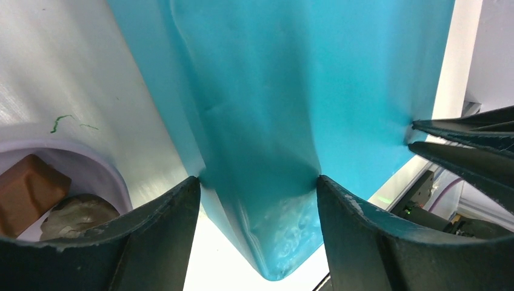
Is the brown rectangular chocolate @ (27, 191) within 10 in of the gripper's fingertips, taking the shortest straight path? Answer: Yes.
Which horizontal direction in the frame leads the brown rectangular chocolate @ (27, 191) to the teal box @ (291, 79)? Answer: Right.
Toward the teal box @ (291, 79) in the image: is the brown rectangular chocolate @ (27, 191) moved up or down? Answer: Up.
